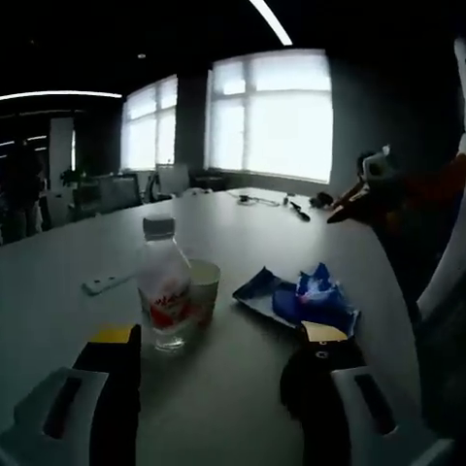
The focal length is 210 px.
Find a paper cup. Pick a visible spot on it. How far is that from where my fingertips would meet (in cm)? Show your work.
Where the fingertips would meet: pixel (208, 318), depth ≈ 12.4 cm
Paper cup: pixel (204, 272), depth ≈ 30.1 cm
Forward = object depth - fingertip depth = 30.1 - 12.4 = 17.7 cm
Right of the fingertips ≈ -1.0 cm
Down from the fingertips ≈ -0.2 cm
Straight-line distance = √(forward² + right² + down²) = √(17.7² + (-1.0)² + (-0.2)²) = 17.7 cm
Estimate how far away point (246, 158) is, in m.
2.498
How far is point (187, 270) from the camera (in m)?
0.211
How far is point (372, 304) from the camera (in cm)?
31.0
